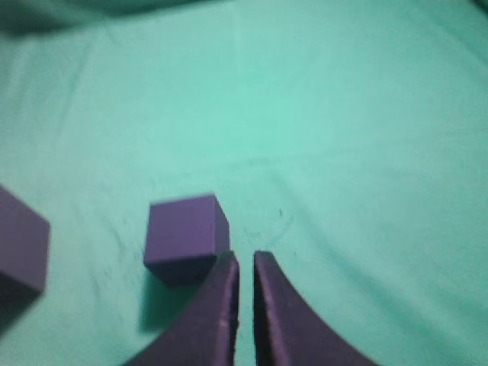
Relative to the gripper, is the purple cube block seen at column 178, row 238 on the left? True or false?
True.
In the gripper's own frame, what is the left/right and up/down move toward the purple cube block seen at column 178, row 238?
Left by 0.047m, then down by 0.096m.
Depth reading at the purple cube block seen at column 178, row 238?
0.290m.
